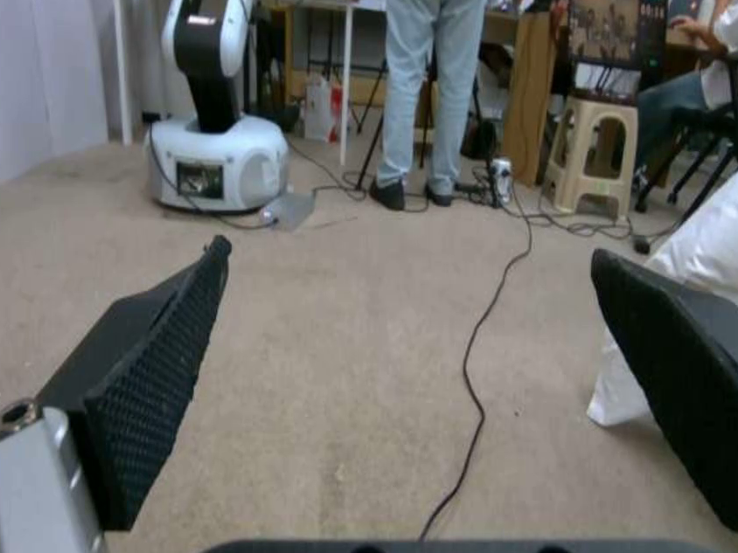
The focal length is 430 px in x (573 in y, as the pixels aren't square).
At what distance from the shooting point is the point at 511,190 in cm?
211.2

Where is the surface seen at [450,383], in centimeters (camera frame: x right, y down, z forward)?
(18.2, 17.9, 94.4)

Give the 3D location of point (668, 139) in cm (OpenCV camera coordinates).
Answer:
(162.2, -55.7, 225.3)

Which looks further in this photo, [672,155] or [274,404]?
[672,155]

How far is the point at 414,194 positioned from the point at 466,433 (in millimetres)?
1379

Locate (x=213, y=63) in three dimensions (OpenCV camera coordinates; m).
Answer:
(-0.519, -0.537, 1.445)

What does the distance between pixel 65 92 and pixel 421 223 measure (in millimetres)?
1694

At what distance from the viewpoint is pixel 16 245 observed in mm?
1271

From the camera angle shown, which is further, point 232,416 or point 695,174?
point 695,174

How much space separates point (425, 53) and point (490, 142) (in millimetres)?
1154

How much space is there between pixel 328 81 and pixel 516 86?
1.17 metres

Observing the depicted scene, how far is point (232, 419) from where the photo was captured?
0.81 m

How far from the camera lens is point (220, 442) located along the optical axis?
76.1 cm

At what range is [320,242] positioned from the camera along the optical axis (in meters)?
1.50

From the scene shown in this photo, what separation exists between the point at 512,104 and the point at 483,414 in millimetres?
2065

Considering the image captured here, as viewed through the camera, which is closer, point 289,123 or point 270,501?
point 270,501

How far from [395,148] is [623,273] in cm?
175.7

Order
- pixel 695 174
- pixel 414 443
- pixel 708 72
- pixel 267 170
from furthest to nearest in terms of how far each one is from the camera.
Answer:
1. pixel 695 174
2. pixel 708 72
3. pixel 267 170
4. pixel 414 443

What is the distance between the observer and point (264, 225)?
1.54 m

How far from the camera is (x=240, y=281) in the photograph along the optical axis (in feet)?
4.04

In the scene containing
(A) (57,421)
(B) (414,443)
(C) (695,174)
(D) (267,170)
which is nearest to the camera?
(A) (57,421)

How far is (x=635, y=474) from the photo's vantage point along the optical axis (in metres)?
0.77

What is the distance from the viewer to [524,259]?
1.57 metres
